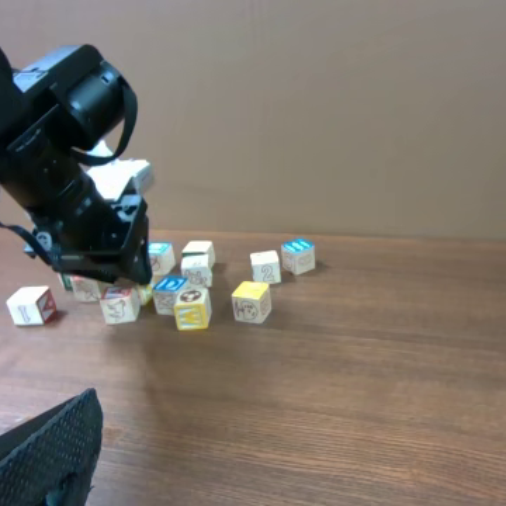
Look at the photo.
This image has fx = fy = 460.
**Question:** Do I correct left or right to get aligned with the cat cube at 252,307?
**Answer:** left

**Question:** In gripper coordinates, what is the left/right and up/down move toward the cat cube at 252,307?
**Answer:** left: 70 millimetres, down: 164 millimetres

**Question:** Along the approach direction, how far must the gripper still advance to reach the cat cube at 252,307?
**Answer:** 313 millimetres

